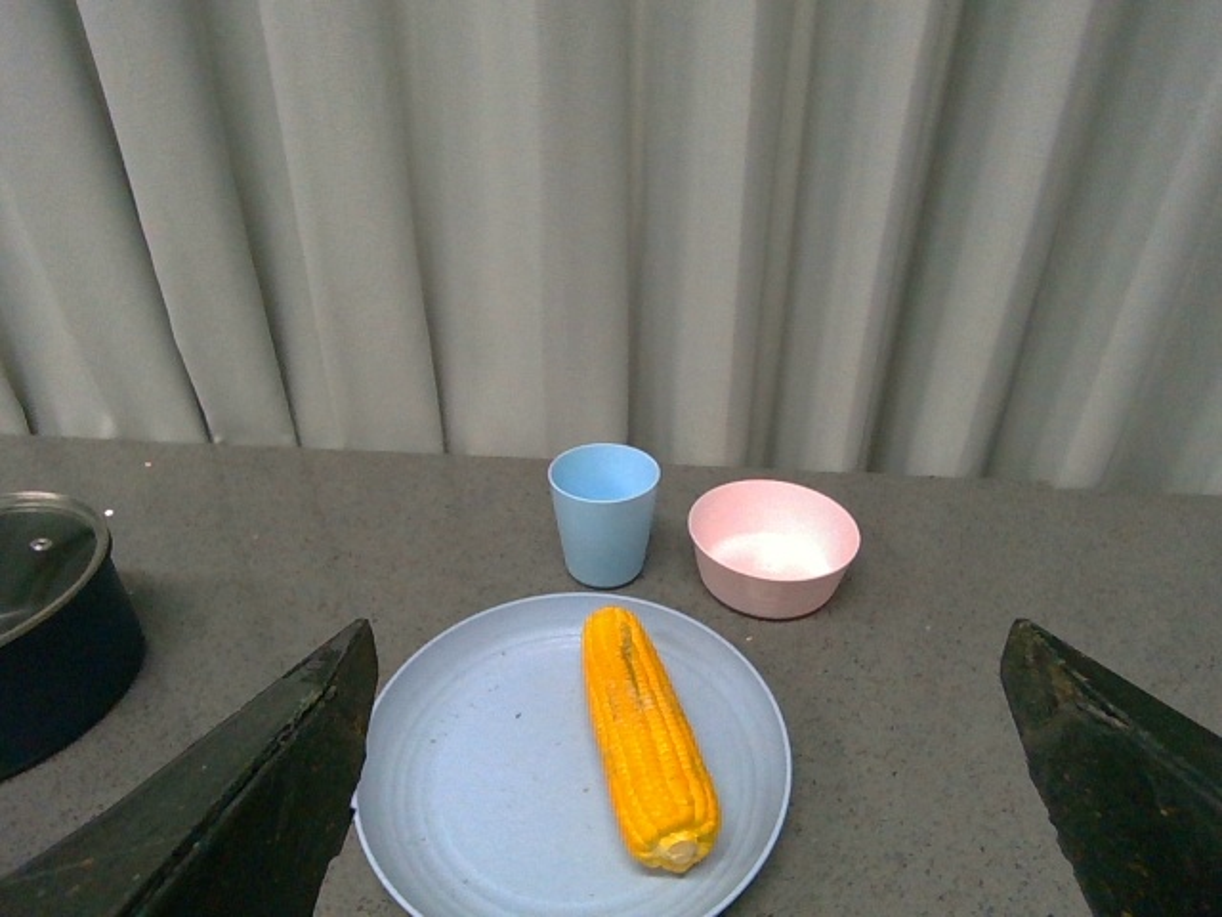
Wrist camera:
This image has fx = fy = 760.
**need width of the corn at column 650, row 736
Measure in centimeters.**
4.7

**distance camera the plate at column 478, row 765
Measure in centimeters.**
41.5

**Estimate how far from the lens the corn at column 650, row 736 is. Measure in centimeters.**
37.3

